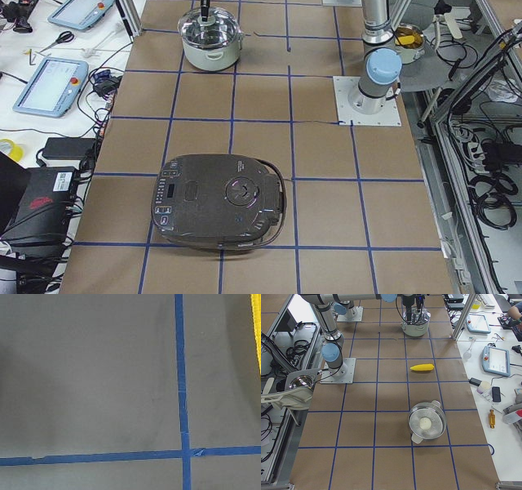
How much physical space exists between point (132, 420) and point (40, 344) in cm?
14.4

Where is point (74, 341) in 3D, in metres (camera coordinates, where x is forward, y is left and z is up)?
(0.502, 0.067, 0.060)

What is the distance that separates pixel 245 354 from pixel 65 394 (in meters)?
0.225

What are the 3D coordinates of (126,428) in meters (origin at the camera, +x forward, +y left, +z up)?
(0.493, 0.005, -0.045)

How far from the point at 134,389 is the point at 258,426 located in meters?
0.159

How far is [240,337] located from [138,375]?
133 millimetres

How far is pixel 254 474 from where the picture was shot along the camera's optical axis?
478 mm

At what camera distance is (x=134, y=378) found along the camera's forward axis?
19.48 inches

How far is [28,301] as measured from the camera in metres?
0.509

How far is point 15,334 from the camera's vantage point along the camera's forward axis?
1.667 ft

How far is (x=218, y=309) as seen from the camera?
0.491m

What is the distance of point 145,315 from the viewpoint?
0.497 meters

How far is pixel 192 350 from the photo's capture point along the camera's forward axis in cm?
49.1

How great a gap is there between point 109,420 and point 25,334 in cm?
14.5

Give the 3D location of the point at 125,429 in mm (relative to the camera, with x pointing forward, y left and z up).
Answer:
(493, 6, -47)

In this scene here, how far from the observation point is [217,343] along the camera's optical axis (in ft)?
1.604

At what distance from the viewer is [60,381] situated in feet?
1.645

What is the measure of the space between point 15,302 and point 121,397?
6.71 inches
